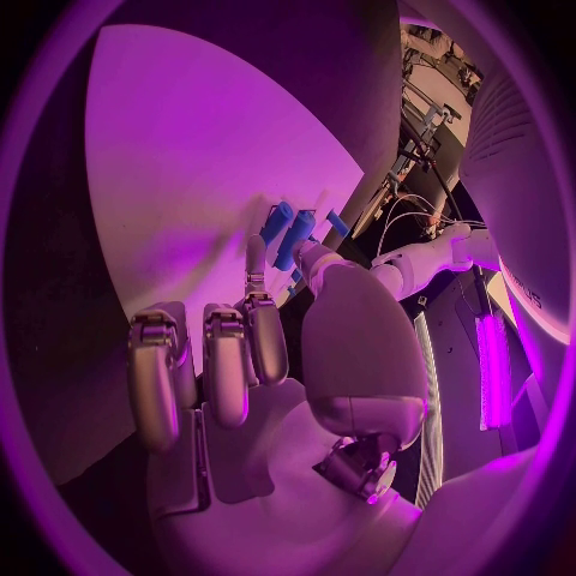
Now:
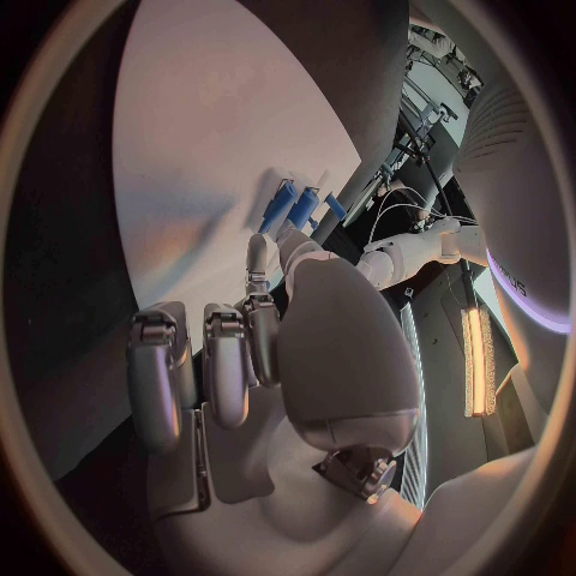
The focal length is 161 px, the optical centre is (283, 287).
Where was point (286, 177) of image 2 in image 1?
[276, 202]
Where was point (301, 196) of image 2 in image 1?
[295, 219]
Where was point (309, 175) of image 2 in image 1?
[303, 197]
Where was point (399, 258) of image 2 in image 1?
[408, 270]
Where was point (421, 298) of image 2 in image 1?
[435, 306]
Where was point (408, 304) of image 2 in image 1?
[422, 313]
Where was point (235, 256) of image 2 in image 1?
[232, 283]
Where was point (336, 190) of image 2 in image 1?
[338, 206]
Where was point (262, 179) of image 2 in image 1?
[251, 207]
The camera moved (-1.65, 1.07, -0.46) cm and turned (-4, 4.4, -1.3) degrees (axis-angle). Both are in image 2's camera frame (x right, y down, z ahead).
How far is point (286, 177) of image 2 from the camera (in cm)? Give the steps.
Same point in image 1: (276, 202)
Lens distortion: too large to triangulate
Estimated depth ≈ 12.4 cm
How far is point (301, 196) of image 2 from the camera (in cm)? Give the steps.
Same point in image 1: (295, 219)
Lens distortion: too large to triangulate
Estimated depth ≈ 15.1 cm
